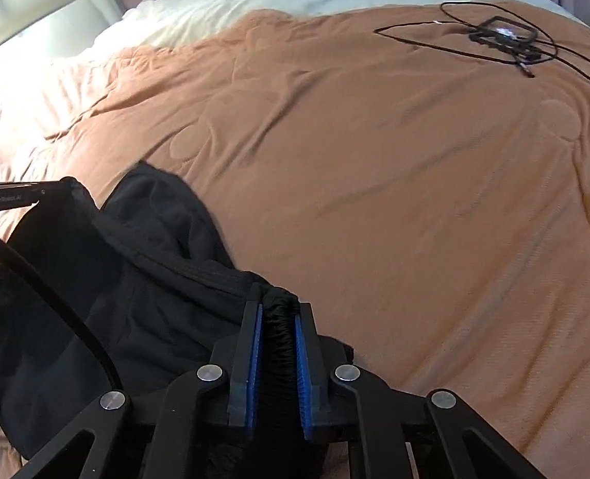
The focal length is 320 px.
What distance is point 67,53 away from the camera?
3.059ft

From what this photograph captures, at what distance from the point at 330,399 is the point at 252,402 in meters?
0.019

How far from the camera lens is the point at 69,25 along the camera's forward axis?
2.956ft

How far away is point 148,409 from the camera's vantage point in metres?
0.063

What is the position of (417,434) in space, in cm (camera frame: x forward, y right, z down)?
(6.2, 3.0, 4.6)

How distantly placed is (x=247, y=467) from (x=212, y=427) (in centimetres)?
6.1

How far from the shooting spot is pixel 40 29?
774 millimetres

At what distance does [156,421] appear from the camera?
2.36 inches

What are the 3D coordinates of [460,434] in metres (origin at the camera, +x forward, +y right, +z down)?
(0.054, 0.037, 0.042)

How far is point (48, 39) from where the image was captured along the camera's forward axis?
2.719ft

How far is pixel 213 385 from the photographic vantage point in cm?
7.0

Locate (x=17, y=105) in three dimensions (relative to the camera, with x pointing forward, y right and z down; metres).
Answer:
(0.582, -0.764, -0.368)

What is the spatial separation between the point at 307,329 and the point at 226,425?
0.043m

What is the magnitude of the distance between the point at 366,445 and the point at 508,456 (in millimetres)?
33

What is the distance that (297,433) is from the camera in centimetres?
10.4

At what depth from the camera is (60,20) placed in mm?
850
